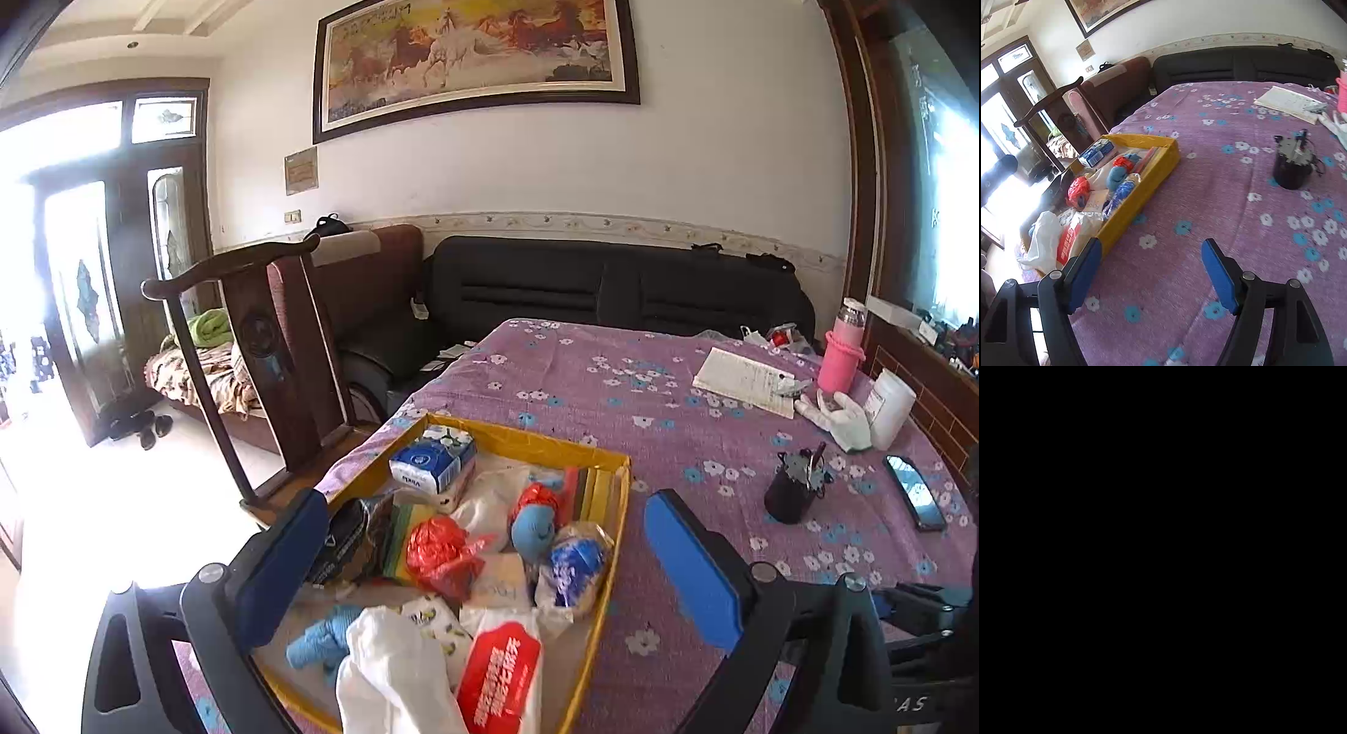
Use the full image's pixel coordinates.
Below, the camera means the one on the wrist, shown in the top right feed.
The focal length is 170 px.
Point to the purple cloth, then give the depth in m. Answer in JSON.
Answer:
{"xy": [1210, 174], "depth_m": 0.280}

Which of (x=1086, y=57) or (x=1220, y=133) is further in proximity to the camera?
(x=1086, y=57)

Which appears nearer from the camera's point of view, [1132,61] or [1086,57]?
[1132,61]

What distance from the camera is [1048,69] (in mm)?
2213

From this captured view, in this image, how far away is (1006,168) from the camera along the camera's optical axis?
99 millimetres

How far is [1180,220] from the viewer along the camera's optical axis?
23.7 cm

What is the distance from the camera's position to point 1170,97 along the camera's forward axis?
1.993 feet

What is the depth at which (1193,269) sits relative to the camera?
18.3 centimetres

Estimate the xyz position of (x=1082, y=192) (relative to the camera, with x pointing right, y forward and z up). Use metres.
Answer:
(-0.142, 0.278, -0.015)

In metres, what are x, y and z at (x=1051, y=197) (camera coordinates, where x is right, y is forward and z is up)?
(-0.238, 0.311, -0.028)

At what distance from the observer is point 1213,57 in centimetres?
118.4

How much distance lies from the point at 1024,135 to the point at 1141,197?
321.4 cm

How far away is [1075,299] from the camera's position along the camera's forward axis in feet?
0.197

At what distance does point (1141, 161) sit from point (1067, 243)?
19.7cm

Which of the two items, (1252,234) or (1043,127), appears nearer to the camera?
(1252,234)

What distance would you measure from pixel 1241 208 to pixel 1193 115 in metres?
0.318

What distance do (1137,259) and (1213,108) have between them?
1.432 feet

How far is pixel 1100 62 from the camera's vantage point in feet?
6.195
